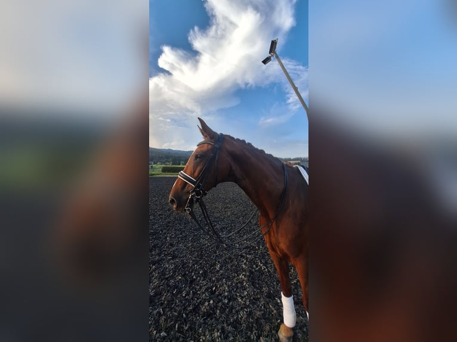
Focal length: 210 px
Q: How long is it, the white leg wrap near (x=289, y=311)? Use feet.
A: 0.8 ft
